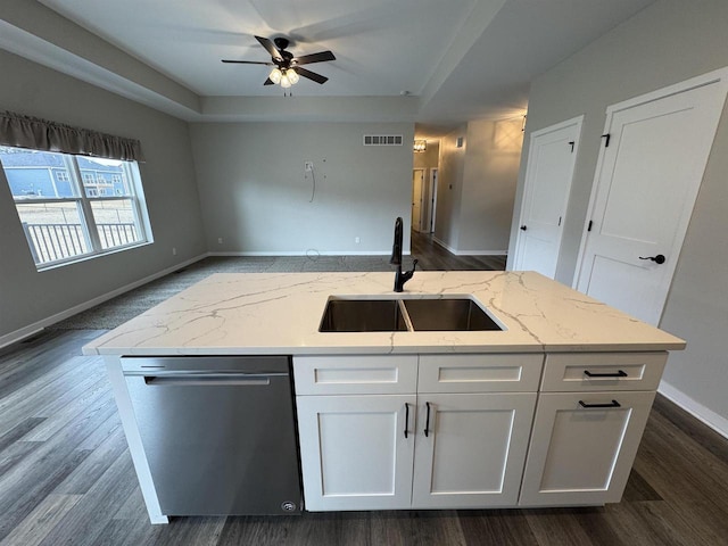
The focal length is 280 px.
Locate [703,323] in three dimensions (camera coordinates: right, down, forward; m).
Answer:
(2.11, 0.31, 1.76)

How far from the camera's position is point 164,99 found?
4.10 meters

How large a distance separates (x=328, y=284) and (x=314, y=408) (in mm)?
695

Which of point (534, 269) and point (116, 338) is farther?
point (534, 269)

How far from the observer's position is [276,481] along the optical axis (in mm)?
1172

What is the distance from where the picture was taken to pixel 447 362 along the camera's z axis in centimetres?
101

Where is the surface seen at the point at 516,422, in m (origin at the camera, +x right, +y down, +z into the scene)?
(0.59, 0.57, 1.09)

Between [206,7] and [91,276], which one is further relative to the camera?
[91,276]

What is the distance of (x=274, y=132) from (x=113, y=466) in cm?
554

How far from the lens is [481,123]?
17.8ft

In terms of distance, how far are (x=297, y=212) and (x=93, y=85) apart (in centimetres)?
329

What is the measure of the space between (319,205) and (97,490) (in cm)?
519

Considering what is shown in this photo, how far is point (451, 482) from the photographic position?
1.19 m

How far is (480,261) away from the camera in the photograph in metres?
5.63

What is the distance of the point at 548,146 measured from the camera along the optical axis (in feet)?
10.4

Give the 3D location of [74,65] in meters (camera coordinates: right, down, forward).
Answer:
(-3.02, -2.17, 2.97)

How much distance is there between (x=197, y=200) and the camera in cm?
577

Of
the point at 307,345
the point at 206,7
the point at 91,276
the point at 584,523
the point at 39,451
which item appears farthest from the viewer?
the point at 91,276

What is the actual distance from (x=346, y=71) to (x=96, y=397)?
14.6 ft

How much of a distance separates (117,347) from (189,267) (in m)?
5.00

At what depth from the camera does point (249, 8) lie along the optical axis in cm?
254

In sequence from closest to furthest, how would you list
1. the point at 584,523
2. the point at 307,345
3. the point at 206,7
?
1. the point at 307,345
2. the point at 584,523
3. the point at 206,7
